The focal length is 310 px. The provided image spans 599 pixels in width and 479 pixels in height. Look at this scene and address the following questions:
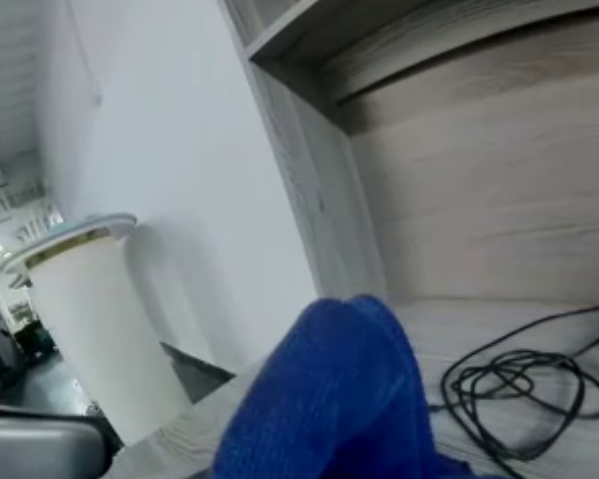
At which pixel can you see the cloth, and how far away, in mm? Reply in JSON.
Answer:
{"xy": [304, 402], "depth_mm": 72}

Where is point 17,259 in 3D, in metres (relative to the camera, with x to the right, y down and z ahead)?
(-0.712, 0.013, 0.600)

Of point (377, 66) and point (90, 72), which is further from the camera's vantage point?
point (90, 72)

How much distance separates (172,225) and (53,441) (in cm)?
100.5

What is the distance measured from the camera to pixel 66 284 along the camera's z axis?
0.698 metres

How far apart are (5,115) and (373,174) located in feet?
11.783

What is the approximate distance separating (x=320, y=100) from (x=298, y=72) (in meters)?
0.045

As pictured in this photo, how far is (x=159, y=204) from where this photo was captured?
1.015m

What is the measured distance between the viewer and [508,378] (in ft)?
0.647

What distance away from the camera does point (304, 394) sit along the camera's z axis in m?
0.074

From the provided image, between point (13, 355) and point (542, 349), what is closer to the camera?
point (542, 349)

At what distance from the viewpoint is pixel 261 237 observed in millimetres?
697

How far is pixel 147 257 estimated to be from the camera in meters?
1.276

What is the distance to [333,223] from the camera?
0.371 metres

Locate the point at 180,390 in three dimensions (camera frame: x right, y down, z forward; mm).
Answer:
(-414, 516, 925)

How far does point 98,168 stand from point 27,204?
10.147 feet

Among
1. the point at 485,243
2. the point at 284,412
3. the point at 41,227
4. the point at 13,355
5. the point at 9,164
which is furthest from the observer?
the point at 41,227

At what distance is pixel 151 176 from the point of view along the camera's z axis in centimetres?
99.3
